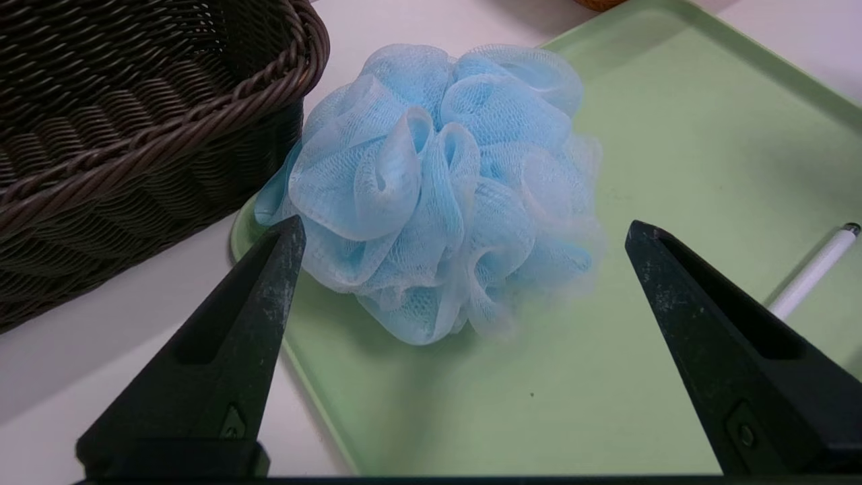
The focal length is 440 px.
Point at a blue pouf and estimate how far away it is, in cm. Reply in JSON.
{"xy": [444, 189], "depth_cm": 14.4}
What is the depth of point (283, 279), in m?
0.11
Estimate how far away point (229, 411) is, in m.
0.07
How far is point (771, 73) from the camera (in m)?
0.31
